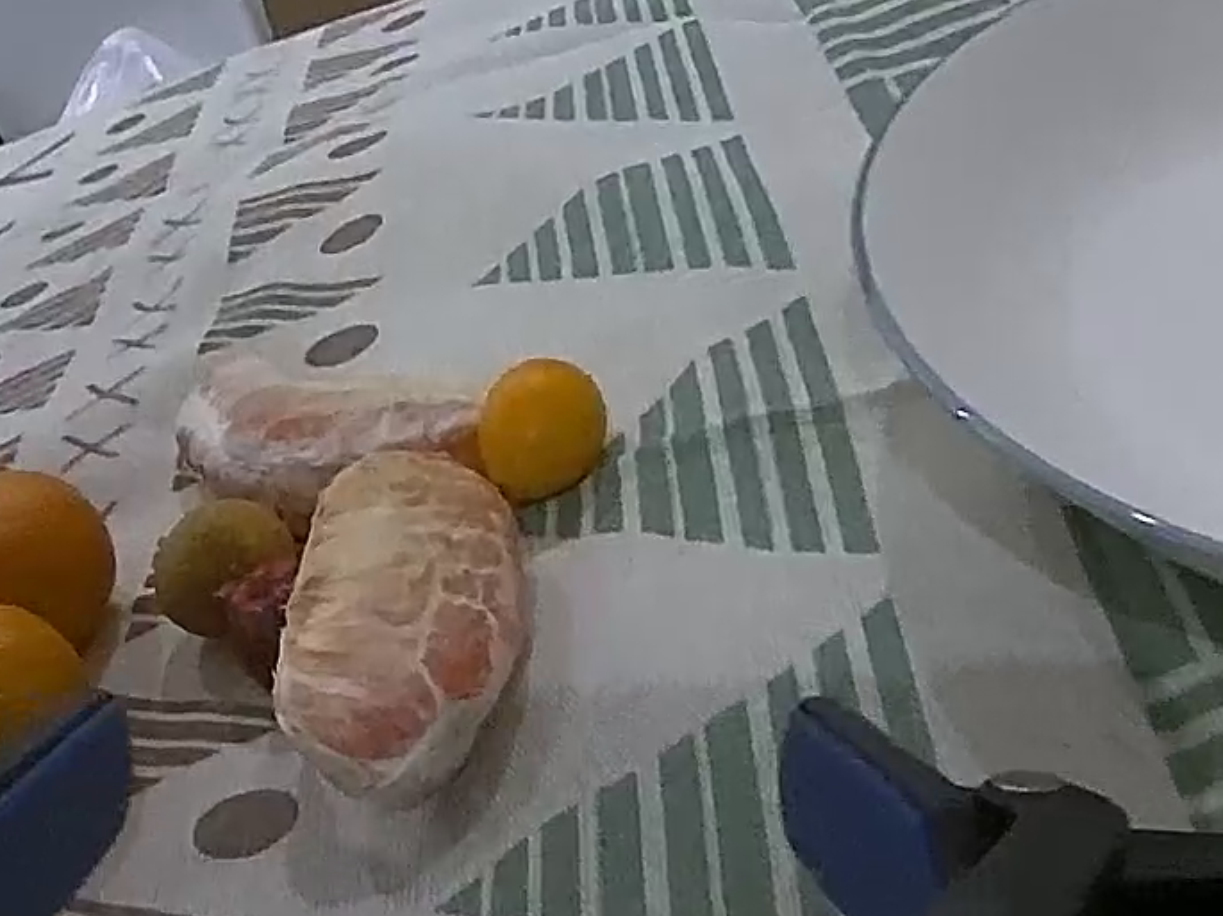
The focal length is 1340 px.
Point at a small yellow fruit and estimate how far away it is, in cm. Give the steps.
Location: (547, 427)
Edge pixels: (542, 359), (542, 499)
Size in pixels = 499 - 359 = 140 px
Real size: about 2.5 cm
Depth = focal length * real size / size in pixels = 1340 * 2.5 / 140 = 23.9 cm
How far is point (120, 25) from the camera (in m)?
1.76
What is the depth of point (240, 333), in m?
0.33
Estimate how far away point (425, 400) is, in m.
0.26
